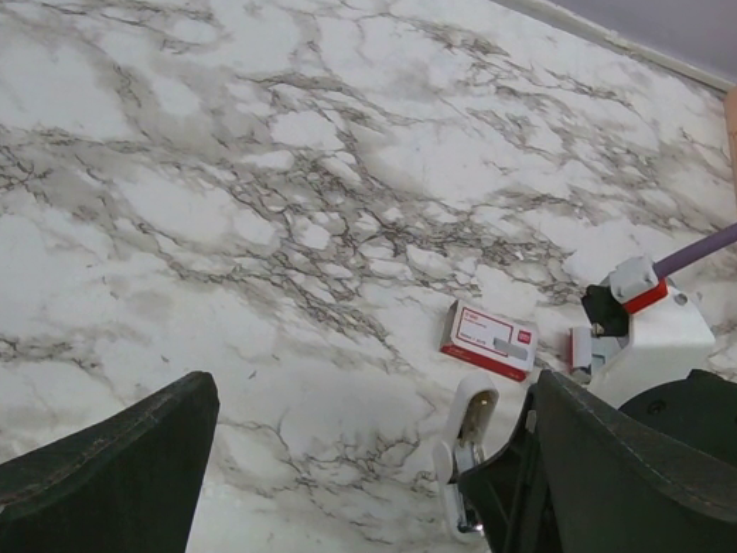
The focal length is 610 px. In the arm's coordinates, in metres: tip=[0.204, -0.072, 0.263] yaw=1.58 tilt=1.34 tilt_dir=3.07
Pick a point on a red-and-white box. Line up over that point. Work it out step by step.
Red-and-white box: at (492, 342)
Where the gripper would land: (260, 518)
Offset right in the image ≈ 0.154 m
Offset up in the image ≈ 0.127 m
Image right, in the arm's axes = (cos(yaw), sin(yaw)) = (cos(1.58), sin(1.58)) = (-0.009, 1.000)
Image up, in the arm's axes = (-sin(yaw), cos(yaw)) = (-1.000, -0.009)
Move = offset right * image right + offset up * image up = 0.154 * (-0.009, 1.000) + 0.127 * (-1.000, -0.009) = (-0.128, 0.153) m
Goal = tip + move = (0.204, -0.072) + (-0.128, 0.153) = (0.076, 0.081) m
Length of the move = sqrt((-0.128)^2 + 0.153^2) = 0.199 m
Lined up before the move (within 0.02 m)? 0.199 >= 0.02, so no
